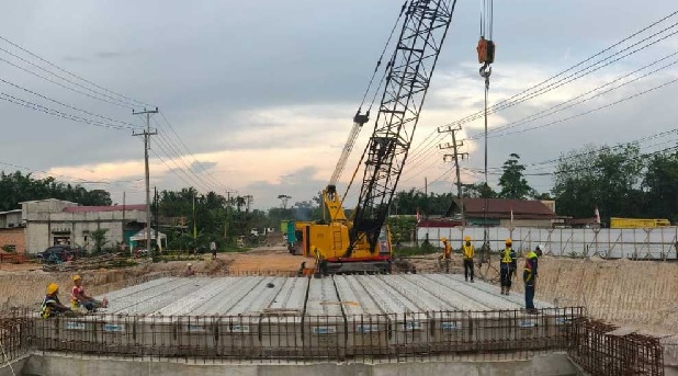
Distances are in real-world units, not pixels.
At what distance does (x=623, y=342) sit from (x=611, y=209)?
6728 centimetres

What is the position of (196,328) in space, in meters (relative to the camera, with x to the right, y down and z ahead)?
(-3.01, 2.97, 13.55)

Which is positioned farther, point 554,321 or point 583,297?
point 583,297

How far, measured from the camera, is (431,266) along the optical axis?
37.0 m

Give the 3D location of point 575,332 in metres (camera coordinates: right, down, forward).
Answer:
(5.16, 3.17, 14.39)

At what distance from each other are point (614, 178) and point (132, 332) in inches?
2894

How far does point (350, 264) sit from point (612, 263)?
487 inches

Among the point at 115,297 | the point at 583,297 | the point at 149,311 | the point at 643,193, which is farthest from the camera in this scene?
the point at 643,193

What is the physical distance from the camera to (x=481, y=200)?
73.1 metres

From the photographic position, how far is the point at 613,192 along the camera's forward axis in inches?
2996

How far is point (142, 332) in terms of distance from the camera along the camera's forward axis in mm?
13694

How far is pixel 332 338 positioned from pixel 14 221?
60052 mm

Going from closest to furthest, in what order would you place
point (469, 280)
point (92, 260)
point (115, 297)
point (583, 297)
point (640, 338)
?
point (640, 338) → point (115, 297) → point (469, 280) → point (583, 297) → point (92, 260)

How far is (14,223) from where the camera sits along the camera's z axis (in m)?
63.8

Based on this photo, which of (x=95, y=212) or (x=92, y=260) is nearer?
(x=92, y=260)

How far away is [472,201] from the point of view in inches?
2785

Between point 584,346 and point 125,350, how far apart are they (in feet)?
32.2

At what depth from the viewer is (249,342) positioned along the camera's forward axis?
1354 centimetres

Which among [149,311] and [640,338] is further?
[149,311]

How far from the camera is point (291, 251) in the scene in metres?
46.4

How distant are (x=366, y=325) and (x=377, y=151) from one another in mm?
20292

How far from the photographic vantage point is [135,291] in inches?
812

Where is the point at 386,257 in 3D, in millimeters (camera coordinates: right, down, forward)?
(2290, 3341, 31349)
